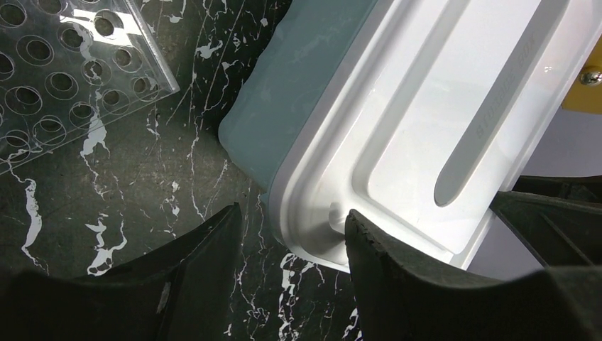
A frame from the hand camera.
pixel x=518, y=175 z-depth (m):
0.25
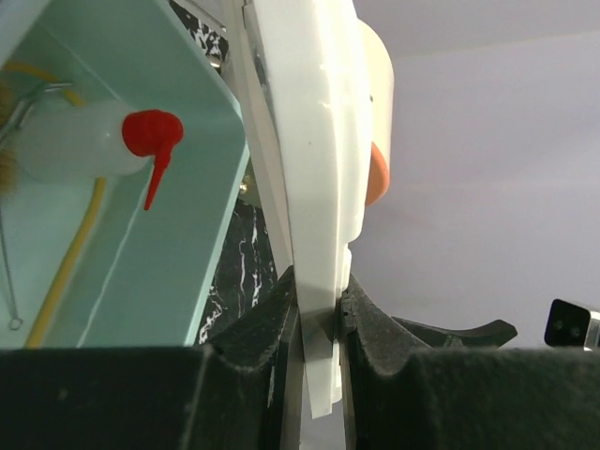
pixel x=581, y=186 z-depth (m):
0.62
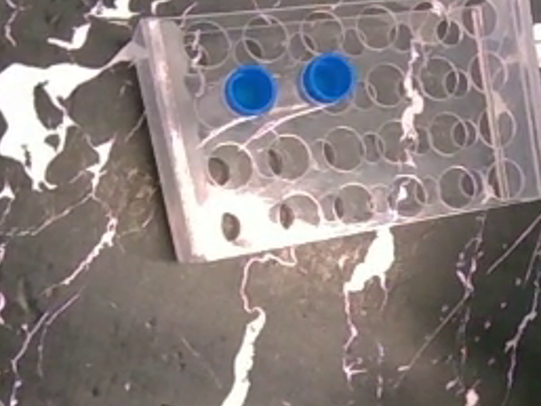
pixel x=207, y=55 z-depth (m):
0.30
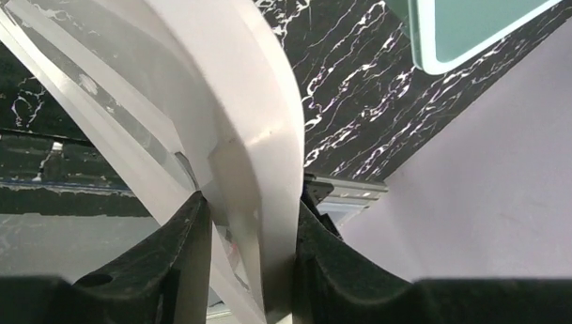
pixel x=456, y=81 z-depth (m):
0.67
